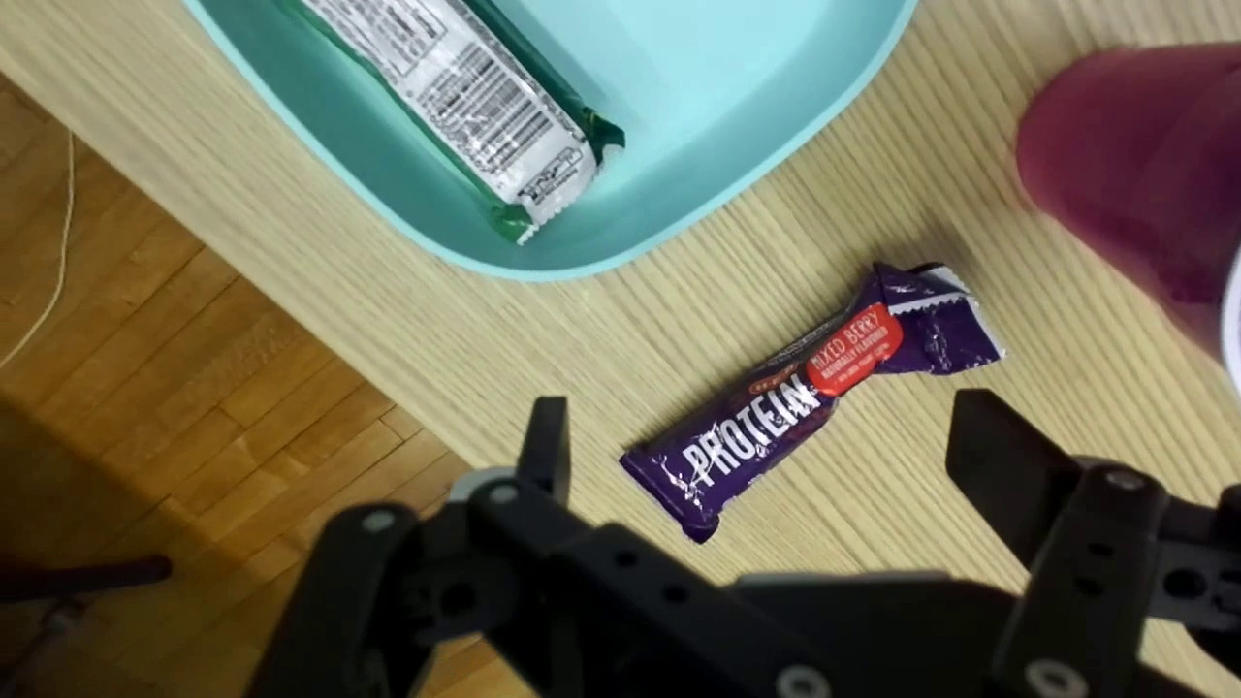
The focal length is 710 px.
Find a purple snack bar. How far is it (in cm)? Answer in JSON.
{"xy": [911, 331], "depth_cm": 24.5}
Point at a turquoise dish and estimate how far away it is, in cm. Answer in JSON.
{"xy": [721, 79], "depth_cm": 22.9}
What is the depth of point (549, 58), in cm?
22.5
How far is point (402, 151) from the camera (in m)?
0.231
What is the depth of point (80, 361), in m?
1.097
